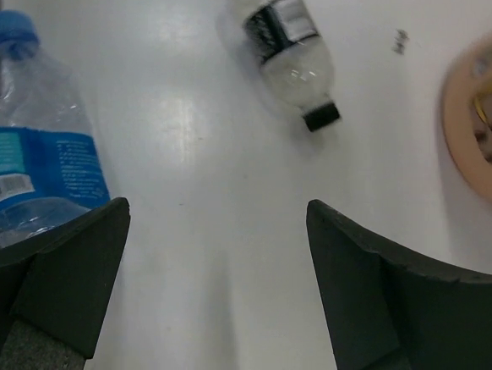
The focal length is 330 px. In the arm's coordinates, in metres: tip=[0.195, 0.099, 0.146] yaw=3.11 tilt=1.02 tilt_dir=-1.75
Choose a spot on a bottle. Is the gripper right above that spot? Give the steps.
Bottle: pixel (265, 2)
Going straight down, the gripper lands at: (183, 207)
Gap right in the picture: about 0.057 m
Gap up in the picture: about 0.165 m
Picture right, in the arm's axes = (cos(yaw), sin(yaw)) = (cos(3.11), sin(3.11)) = (-1.000, 0.032)
Picture up, in the arm's axes = (-sin(yaw), cos(yaw)) = (-0.032, -1.000)
Move = gap right * picture right + gap up * picture up = 0.057 * (-1.000, 0.032) + 0.165 * (-0.032, -1.000) = (-0.062, -0.163) m
Goal = tip + move = (0.195, 0.099) + (-0.062, -0.163) = (0.133, -0.064) m
Length of the move = sqrt((-0.062)^2 + (-0.163)^2) = 0.174 m
Lined up (within 0.02 m)? 0.174 >= 0.02, so no
